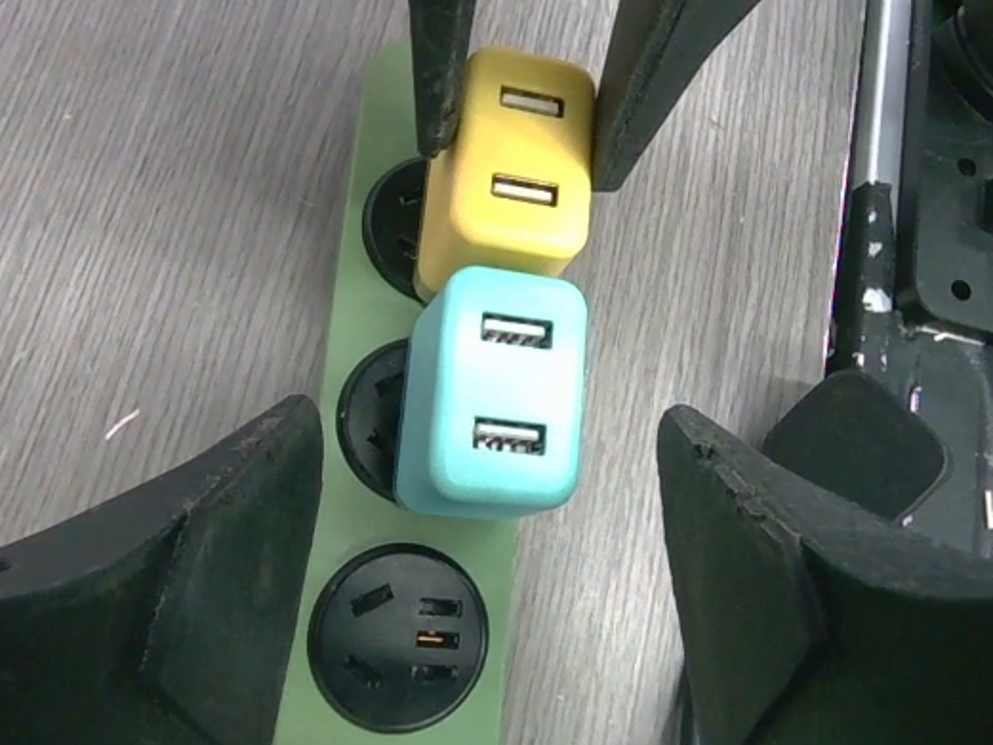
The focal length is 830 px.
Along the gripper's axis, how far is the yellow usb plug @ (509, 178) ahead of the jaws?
Around 0.031m to go.
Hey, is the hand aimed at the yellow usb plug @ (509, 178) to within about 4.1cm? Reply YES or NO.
YES.
